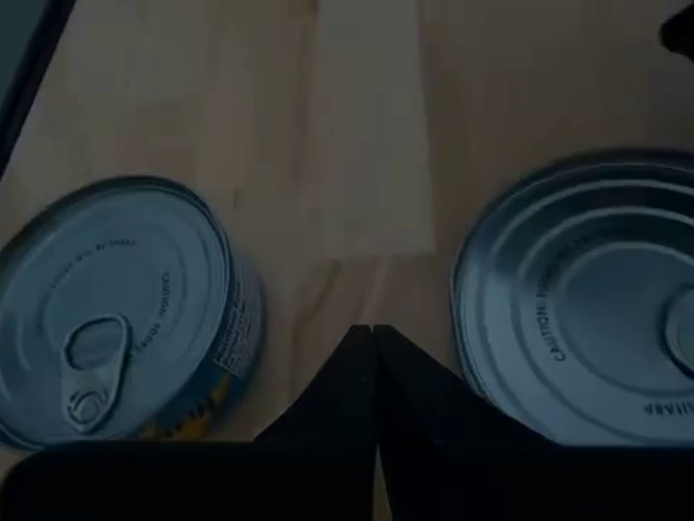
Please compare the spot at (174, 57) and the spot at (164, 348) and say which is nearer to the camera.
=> the spot at (164, 348)
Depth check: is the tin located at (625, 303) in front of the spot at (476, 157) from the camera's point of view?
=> yes
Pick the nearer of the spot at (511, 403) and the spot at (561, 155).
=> the spot at (511, 403)
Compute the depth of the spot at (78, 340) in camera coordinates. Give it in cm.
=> 12.9 centimeters
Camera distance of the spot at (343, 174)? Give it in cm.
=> 17.7 centimeters
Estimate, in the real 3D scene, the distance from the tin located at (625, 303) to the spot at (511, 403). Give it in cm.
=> 4.4 centimeters
